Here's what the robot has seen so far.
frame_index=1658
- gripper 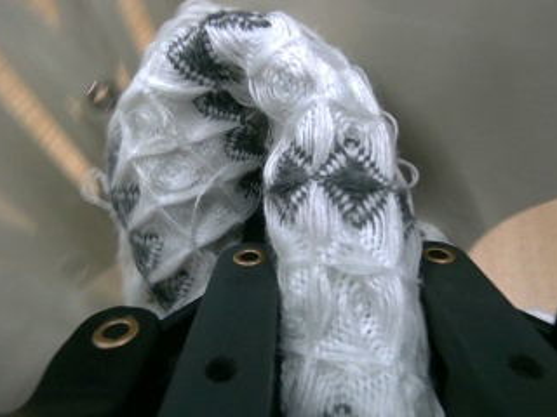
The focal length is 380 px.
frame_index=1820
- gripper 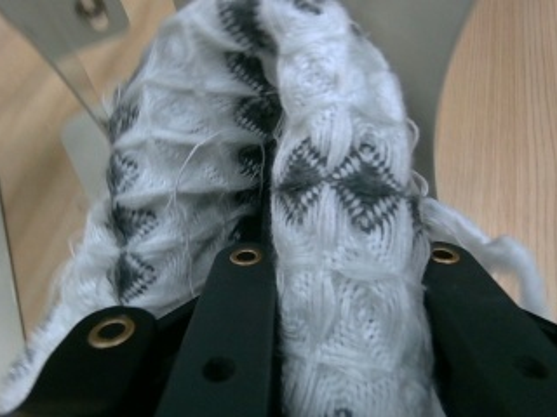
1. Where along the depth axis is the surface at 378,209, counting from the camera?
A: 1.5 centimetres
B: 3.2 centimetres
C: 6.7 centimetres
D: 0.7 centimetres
C
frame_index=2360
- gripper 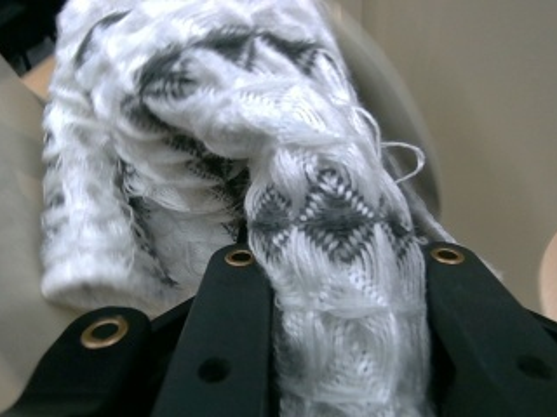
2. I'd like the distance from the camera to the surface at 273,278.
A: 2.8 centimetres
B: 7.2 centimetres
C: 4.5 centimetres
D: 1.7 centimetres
B
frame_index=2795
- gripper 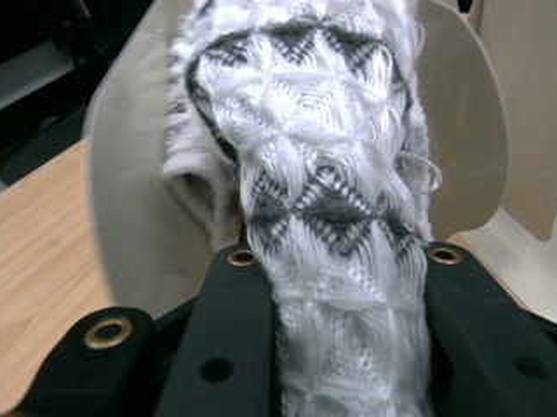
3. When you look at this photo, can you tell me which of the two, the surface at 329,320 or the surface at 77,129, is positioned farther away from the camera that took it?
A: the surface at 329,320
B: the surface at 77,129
B
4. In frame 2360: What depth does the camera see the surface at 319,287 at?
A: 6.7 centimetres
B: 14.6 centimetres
A
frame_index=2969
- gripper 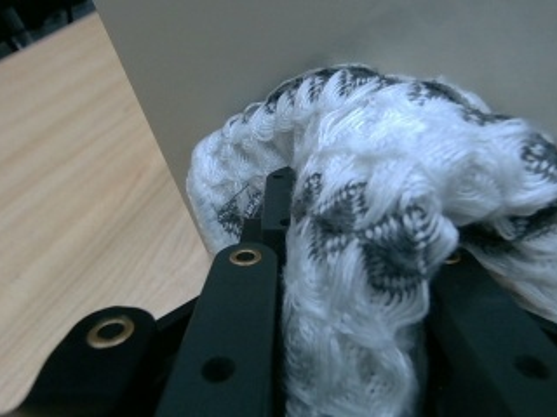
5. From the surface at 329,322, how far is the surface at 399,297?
1.3 centimetres
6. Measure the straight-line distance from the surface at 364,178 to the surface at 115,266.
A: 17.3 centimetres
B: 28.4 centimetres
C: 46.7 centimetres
A
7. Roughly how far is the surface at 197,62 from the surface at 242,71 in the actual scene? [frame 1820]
1.0 centimetres
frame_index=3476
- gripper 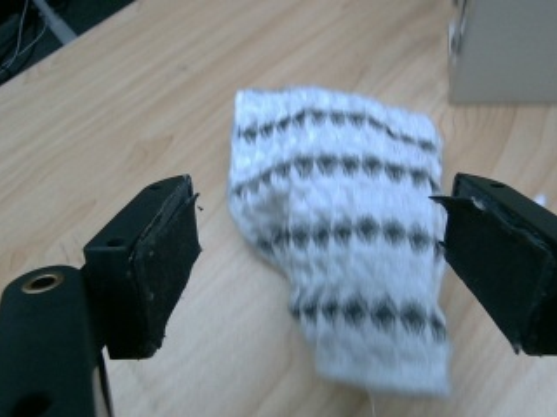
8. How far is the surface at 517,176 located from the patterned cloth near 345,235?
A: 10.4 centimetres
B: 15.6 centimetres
A
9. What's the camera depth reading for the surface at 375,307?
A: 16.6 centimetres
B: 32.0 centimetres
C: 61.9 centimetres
A
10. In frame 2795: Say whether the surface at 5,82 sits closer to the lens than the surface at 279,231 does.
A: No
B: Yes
A
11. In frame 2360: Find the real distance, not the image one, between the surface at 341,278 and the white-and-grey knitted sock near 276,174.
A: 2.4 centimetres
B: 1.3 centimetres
A
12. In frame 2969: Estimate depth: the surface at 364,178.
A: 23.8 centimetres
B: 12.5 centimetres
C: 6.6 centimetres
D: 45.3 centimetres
C
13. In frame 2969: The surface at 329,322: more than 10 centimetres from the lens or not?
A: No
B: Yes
A
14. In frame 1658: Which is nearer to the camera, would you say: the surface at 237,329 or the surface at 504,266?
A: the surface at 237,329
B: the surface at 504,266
A
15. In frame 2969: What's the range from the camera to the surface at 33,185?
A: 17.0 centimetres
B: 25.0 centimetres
B
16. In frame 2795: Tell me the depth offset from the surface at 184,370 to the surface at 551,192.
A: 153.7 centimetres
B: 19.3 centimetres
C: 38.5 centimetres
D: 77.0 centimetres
B
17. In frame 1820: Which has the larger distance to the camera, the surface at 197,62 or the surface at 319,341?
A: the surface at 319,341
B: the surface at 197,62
B
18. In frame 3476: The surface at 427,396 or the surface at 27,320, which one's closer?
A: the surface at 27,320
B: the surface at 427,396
A
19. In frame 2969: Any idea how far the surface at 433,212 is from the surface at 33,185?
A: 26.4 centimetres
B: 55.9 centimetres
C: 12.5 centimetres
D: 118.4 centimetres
A
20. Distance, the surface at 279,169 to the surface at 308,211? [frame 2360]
1.0 centimetres
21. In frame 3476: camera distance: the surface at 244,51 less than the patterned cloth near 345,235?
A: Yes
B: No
B
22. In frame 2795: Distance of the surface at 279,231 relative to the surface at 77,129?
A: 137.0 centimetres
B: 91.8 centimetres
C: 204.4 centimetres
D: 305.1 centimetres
C
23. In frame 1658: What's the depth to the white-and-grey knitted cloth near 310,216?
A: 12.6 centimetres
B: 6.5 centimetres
B
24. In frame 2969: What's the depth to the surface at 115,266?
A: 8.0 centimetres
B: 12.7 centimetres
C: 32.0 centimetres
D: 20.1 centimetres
D
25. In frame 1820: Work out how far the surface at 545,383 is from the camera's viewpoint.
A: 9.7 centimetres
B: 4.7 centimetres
B
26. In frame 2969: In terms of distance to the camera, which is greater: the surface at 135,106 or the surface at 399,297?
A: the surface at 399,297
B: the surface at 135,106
B
